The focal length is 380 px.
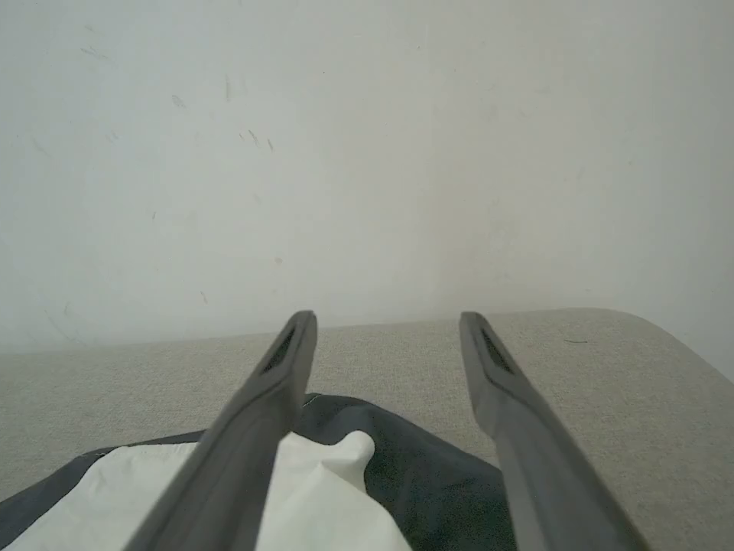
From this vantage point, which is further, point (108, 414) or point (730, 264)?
point (730, 264)

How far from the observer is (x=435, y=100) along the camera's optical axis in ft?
1.406

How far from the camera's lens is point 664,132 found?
1.381ft

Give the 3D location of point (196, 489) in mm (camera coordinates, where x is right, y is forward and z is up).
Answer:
(-28, 62, -35)

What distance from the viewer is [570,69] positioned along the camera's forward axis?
402mm

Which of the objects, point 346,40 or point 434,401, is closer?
point 434,401

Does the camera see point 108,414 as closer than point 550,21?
Yes

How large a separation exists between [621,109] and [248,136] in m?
0.443

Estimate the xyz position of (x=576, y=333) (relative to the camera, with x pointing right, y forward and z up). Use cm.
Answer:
(21.1, 36.8, -5.8)

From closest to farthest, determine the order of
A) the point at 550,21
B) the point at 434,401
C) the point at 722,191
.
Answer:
the point at 434,401 < the point at 550,21 < the point at 722,191

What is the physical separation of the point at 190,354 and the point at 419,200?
321mm

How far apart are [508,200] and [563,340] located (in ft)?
0.648

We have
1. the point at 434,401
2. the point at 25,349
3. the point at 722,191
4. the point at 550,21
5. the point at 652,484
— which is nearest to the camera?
the point at 652,484

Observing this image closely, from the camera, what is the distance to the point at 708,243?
47.6 centimetres

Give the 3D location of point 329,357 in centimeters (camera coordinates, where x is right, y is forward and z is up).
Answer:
(-3.6, 37.0, -8.0)

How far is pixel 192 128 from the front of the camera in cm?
46.3

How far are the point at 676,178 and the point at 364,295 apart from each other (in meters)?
0.433

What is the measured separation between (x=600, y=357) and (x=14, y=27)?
720 millimetres

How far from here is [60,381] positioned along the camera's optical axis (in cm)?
38.5

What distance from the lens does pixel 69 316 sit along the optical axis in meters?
0.603

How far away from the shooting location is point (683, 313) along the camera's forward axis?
52.3 centimetres

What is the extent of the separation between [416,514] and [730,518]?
17.5 cm

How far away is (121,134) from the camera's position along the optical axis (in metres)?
0.472
